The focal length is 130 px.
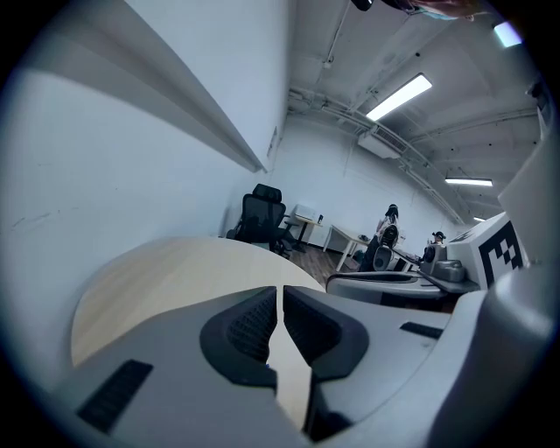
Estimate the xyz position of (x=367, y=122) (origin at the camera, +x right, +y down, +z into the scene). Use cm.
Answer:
(194.0, -222.7, 221.7)

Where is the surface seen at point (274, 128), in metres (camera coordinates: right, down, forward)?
(-0.102, -1.641, 2.012)

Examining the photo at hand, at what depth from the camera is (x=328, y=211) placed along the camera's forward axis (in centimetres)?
335.9

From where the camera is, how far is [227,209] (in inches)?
63.27

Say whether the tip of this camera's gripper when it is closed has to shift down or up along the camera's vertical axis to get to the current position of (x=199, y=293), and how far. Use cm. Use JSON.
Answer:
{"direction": "down", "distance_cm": 20.4}

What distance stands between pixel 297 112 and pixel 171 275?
152.27 inches

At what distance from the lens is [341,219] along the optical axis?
11.163 feet

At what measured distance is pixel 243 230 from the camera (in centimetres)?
153.7

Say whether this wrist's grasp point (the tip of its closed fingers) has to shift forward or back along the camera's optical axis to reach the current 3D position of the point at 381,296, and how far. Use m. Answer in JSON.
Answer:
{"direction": "back", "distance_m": 0.021}

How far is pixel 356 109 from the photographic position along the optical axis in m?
1.785

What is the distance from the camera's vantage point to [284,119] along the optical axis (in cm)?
271.1

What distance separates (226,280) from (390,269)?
527.7 centimetres

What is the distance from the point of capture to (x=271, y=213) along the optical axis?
1642mm

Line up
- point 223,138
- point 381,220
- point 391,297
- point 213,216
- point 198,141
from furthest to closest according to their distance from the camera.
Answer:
point 381,220
point 213,216
point 223,138
point 198,141
point 391,297

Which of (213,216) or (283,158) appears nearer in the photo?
(213,216)

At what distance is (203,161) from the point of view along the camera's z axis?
788mm

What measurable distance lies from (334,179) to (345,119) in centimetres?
148.7

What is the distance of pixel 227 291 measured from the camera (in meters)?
0.460

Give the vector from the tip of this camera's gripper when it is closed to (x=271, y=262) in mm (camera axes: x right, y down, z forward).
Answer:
(-60, 190, 675)

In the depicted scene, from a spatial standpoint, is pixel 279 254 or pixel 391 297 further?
pixel 279 254

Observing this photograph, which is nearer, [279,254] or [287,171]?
[279,254]

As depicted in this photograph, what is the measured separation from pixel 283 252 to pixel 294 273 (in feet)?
2.418

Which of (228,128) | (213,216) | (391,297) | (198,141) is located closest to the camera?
(391,297)

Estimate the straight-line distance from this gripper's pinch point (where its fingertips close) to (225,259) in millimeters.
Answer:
635

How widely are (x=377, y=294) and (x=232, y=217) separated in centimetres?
196.5

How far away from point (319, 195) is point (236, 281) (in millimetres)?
3149

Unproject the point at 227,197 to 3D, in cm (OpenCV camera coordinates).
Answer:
(-62.0, -29.8, 149.3)
